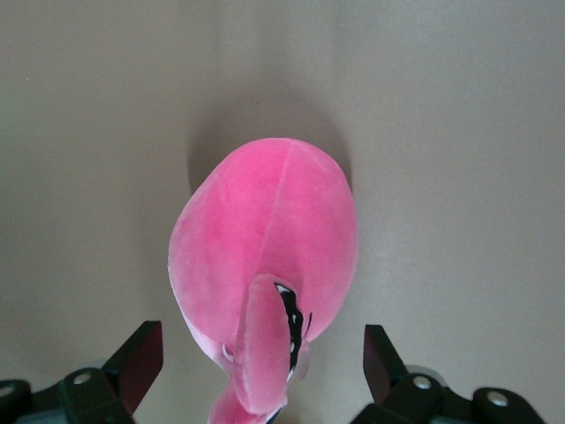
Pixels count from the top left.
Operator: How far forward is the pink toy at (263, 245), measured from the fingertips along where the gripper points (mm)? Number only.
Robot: 26
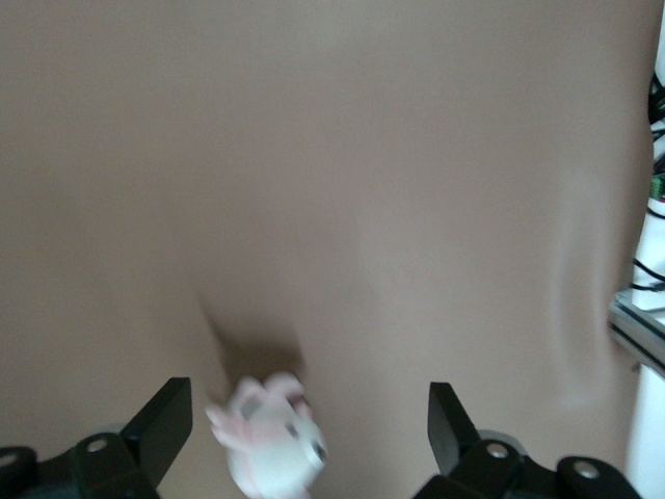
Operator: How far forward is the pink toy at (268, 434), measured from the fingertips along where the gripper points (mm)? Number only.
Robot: 298
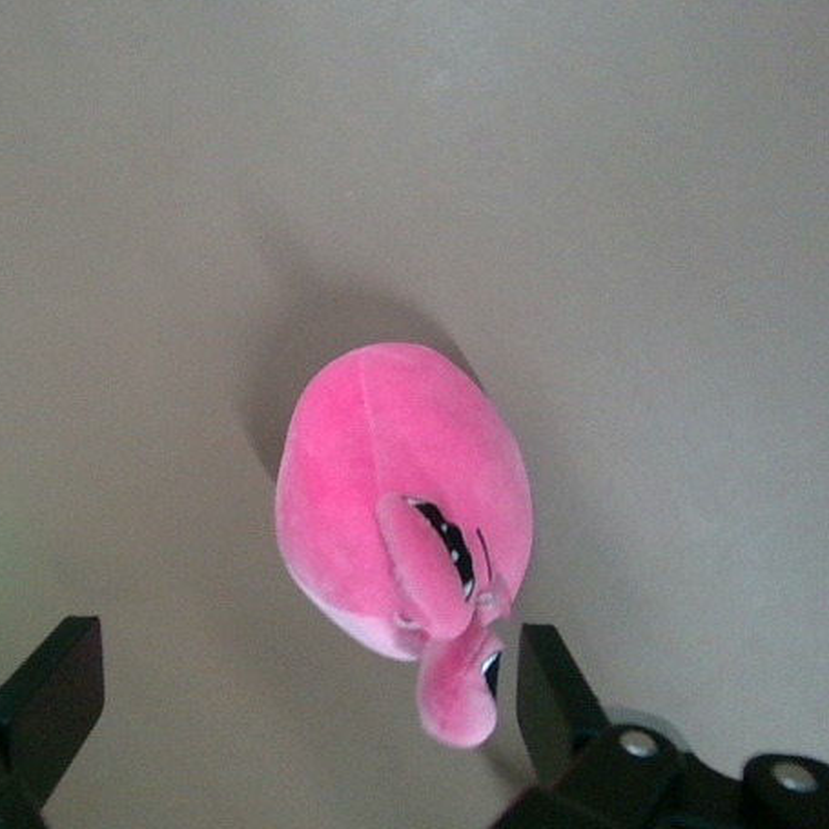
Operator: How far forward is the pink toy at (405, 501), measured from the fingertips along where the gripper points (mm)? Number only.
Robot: 133
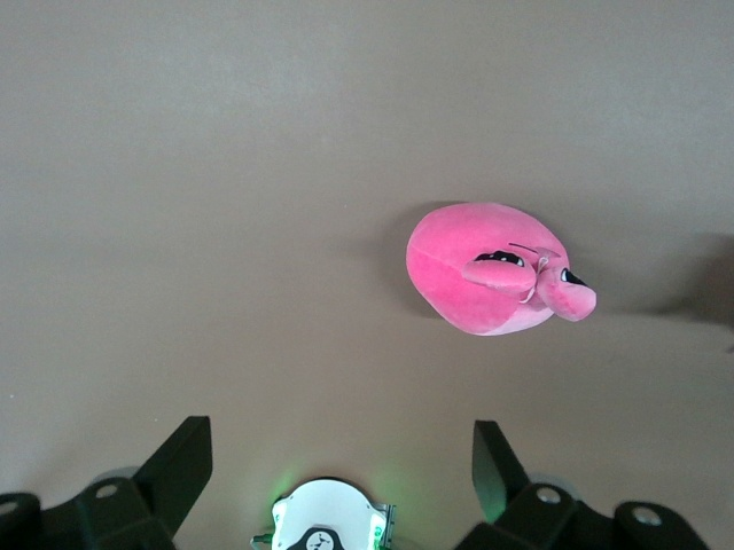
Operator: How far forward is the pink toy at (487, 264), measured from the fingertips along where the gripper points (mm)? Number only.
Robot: 242
